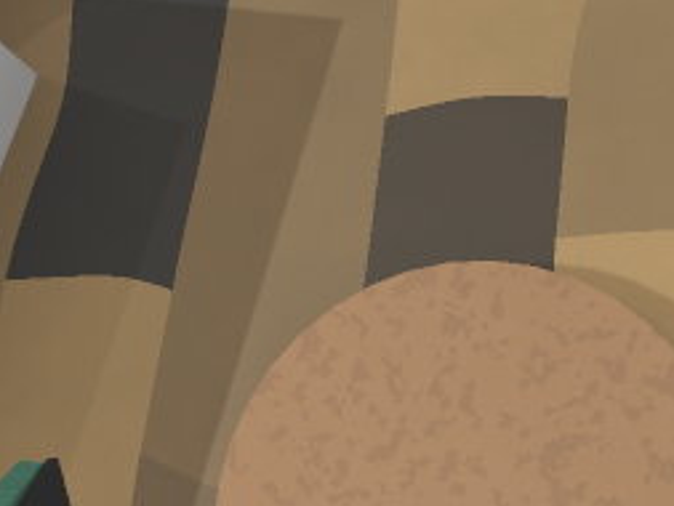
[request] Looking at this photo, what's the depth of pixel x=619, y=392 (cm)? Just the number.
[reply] 15.8
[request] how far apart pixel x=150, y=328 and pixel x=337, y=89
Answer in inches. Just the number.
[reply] 2.6
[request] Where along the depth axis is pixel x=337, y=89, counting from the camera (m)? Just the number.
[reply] 0.206
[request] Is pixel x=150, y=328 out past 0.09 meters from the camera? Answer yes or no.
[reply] yes
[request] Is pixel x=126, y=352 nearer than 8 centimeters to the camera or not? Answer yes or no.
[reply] no
